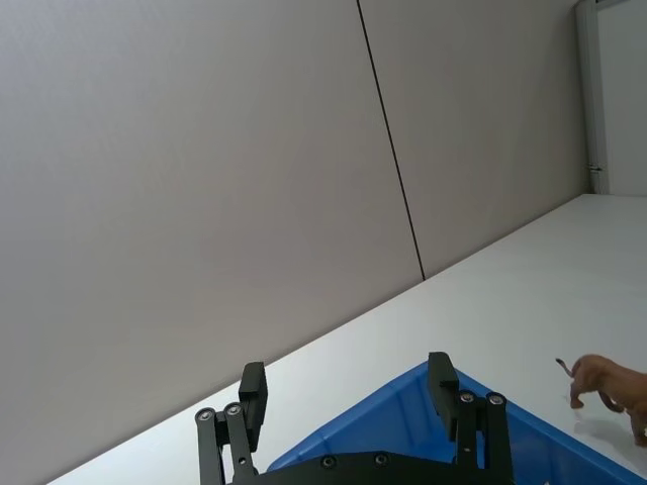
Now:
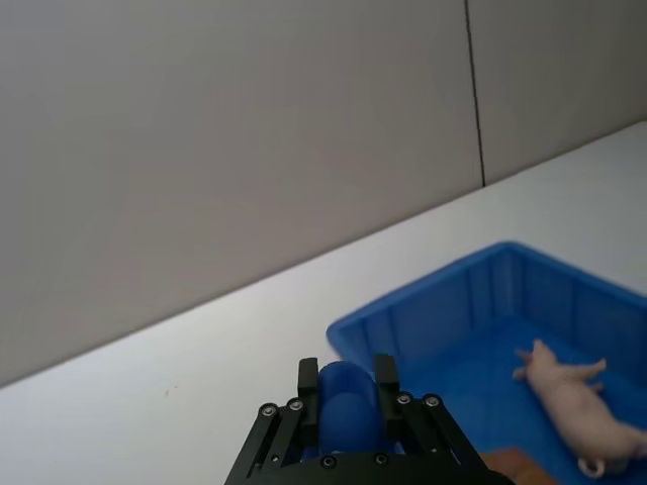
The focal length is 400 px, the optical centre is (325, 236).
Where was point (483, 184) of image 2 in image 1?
[423, 277]
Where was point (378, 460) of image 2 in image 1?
on the gripper
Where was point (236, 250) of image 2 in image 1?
[186, 367]
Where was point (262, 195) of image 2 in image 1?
[210, 311]
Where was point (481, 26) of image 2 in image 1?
[405, 143]
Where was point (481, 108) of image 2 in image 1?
[413, 211]
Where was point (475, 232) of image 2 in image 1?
[416, 332]
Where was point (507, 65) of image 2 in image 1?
[432, 172]
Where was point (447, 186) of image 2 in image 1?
[389, 283]
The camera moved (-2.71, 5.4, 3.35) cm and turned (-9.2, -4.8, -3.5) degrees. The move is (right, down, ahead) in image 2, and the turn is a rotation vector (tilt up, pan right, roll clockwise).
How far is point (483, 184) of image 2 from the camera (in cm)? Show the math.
Match in image 1: (423, 277)
Lens distortion: small
Corrected for the turn = (423, 277) rotated by (9.2, 4.8, 3.5) degrees = (458, 220)
Disparity in y = 220 - 184 = 36 px
Pixels from centre = 220 - 236 = -16 px
Depth = (focal length * move down - pixels from centre * move ahead) / disparity = (400 * 5.4 - (-16) * 3.35) / 36 = (2160 - (-53.6)) / 36 = 2213.6 / 36 = 61.5 cm
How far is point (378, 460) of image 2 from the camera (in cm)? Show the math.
Match in image 1: it moves with the camera, so can't triangulate
Estimated depth ~ 10.9 cm
